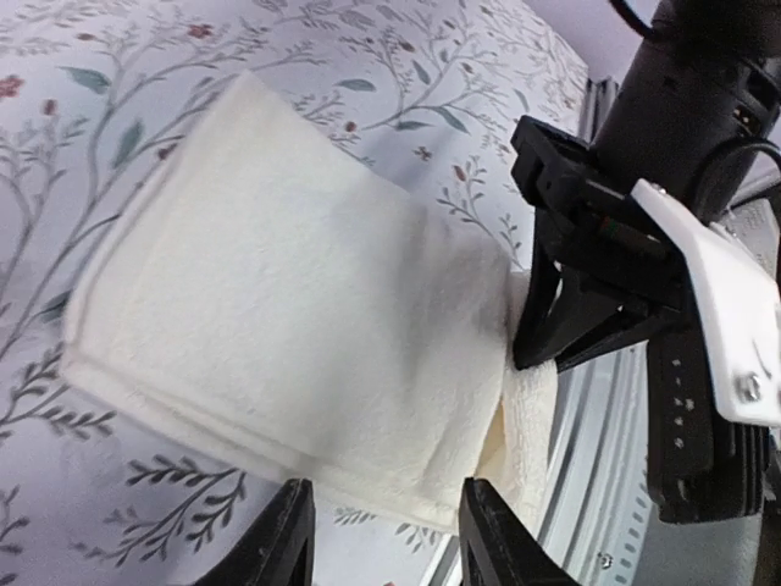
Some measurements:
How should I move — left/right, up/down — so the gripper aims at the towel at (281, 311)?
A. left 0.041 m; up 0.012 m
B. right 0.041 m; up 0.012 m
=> A.
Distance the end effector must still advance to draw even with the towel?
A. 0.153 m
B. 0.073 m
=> B.
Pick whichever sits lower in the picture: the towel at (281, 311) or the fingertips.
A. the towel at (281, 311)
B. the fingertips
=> B.
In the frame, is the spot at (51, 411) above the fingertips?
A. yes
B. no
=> A.
